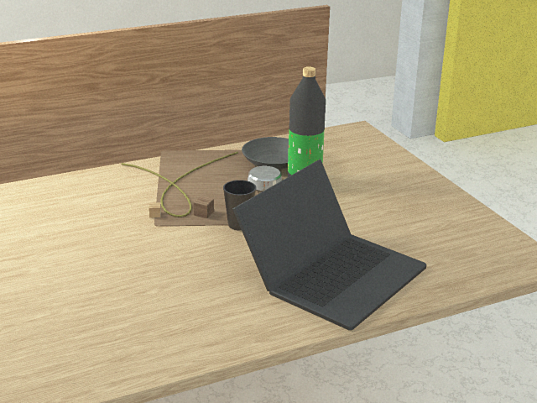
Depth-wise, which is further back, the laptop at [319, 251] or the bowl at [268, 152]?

the bowl

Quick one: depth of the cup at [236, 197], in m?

2.03 meters

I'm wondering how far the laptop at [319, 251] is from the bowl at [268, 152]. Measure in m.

0.54 meters

